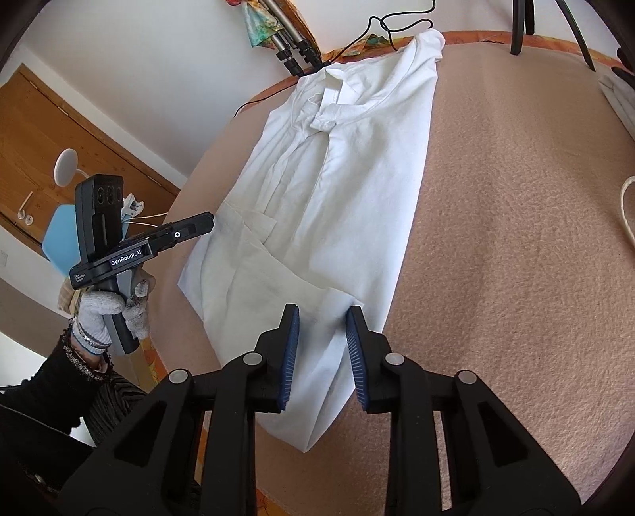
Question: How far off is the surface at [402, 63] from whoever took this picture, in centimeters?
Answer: About 19.6 centimeters.

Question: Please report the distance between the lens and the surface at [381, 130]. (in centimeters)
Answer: About 18.1 centimeters.

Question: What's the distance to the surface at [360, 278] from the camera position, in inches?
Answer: About 5.4 inches.

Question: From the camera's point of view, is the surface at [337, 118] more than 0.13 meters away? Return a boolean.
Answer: True

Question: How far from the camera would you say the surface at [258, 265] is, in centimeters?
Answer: About 17.8 centimeters.

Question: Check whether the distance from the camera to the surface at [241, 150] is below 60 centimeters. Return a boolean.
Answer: True

